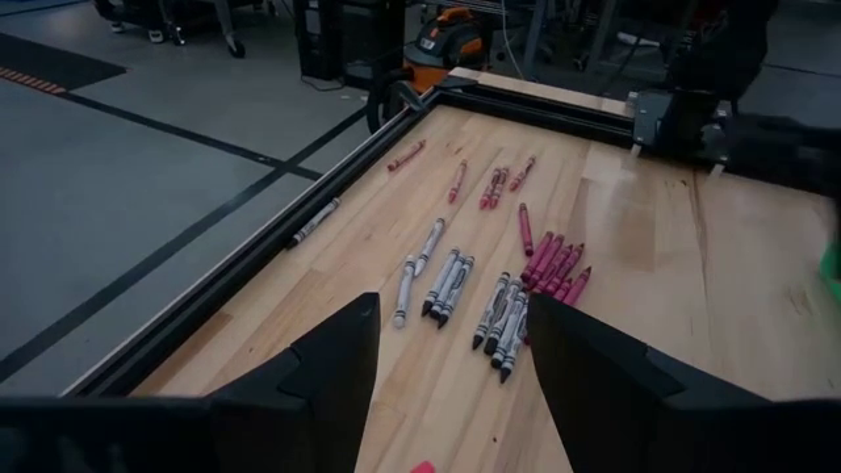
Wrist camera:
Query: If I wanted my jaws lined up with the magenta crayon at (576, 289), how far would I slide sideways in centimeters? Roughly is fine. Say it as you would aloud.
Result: thirteen centimetres right
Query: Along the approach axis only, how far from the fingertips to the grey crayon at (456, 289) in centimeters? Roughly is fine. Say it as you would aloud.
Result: twenty-five centimetres
